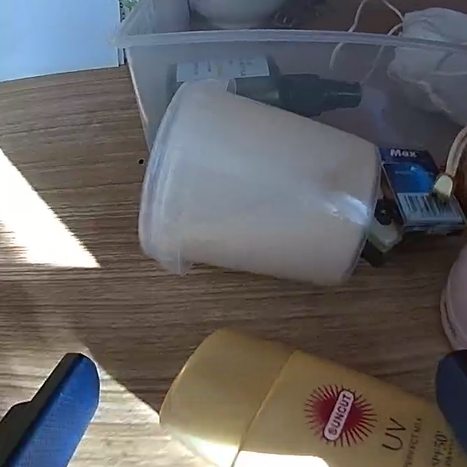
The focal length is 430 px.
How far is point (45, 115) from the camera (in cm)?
23.7
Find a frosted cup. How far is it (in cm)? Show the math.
Location: (258, 188)
Endpoints: (149, 161), (366, 229)
Size in the image = sqrt((366 - 149)^2 + (229 - 161)^2) = 227 px
True size: about 6.5 cm
Distance = focal length * true size / size in the image = 430 * 6.5 / 227 = 12.3 cm
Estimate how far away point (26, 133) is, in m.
0.224
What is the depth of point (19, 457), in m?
0.065
